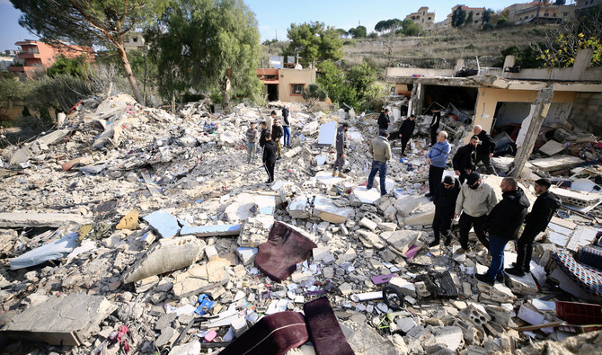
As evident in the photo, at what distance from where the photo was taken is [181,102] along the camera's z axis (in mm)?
22141

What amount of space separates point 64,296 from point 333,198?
4.70m

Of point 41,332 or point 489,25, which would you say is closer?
point 41,332

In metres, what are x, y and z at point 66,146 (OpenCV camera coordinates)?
(-9.65, -1.30, 11.10)

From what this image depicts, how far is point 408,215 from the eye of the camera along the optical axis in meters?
5.26

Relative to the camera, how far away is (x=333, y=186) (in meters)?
6.45

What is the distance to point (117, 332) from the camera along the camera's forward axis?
3322mm

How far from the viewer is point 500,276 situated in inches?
149

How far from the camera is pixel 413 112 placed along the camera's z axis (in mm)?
11727

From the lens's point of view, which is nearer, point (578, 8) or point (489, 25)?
point (578, 8)

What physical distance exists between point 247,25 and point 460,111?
550 inches

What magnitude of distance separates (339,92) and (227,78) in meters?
7.90

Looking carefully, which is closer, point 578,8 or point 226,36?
point 226,36

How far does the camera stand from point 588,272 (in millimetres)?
3578

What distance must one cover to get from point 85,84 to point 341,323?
81.9ft

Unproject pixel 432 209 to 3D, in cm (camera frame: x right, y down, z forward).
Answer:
(251, 62, 514)

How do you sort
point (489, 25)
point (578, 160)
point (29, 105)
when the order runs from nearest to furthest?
1. point (578, 160)
2. point (29, 105)
3. point (489, 25)

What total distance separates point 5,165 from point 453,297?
15.0m

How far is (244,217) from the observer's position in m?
5.42

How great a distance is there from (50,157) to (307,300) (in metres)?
12.3

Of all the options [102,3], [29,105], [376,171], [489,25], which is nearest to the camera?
[376,171]

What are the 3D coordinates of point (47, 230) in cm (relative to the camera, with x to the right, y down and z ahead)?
(-578, 121, 612)

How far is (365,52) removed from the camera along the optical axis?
41.2m
